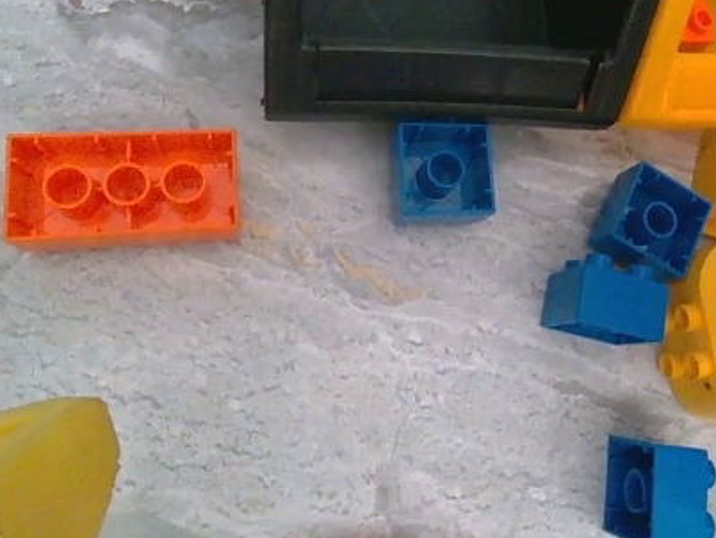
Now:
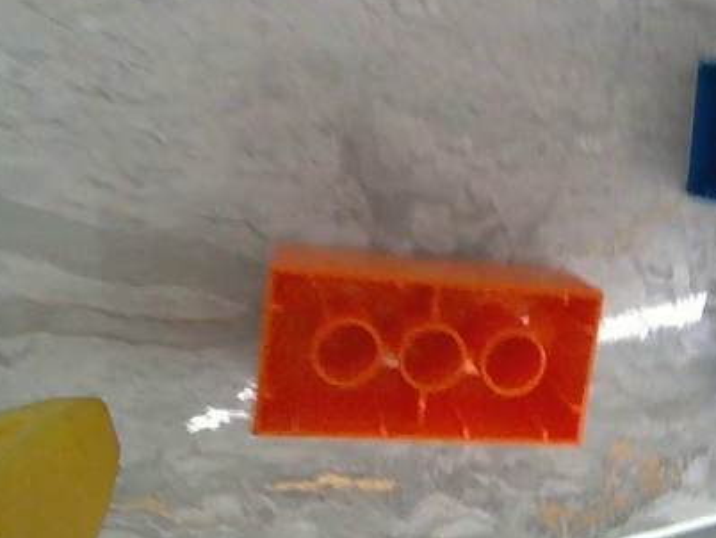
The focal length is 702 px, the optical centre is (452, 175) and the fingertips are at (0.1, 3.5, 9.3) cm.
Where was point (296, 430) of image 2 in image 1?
out of view
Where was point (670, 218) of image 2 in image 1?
out of view
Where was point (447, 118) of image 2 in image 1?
[446, 474]
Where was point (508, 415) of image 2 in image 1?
out of view
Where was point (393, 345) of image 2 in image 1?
out of view
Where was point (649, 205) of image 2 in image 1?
out of view
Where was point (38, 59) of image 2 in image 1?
[200, 426]
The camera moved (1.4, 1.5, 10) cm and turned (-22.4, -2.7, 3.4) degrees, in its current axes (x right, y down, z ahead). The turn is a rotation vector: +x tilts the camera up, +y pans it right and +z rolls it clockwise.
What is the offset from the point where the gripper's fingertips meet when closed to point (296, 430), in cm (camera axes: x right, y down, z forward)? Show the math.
In image 1: out of view, so can't triangulate
Depth ≈ 12.5 cm
Right of the camera = (x − centre x) × depth ÷ focal length = (296 − 452) × 12.5 ÷ 702 = -2.8 cm
Down from the camera = (y − centre y) × depth ÷ focal length = (430 − 175) × 12.5 ÷ 702 = 4.5 cm
From the fingertips = (right, down, depth) − fingertips = (-2.8, 4.5, 12.5) − (0.1, 3.5, 9.3) = (-2.9, 1.0, 3.2) cm
Between the fingers? no
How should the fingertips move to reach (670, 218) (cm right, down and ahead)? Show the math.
In image 1: out of view, so can't triangulate
Depth ≈ 16.2 cm
Right of the camera = (x − centre x) × depth ÷ focal length = (670 − 452) × 16.2 ÷ 702 = 5.0 cm
Down from the camera = (y − centre y) × depth ÷ focal length = (218 − 175) × 16.2 ÷ 702 = 1.0 cm
From the fingertips = (right, down, depth) − fingertips = (5.0, 1.0, 16.2) − (0.1, 3.5, 9.3) = (4.9, -2.5, 6.9) cm
Between the fingers? no
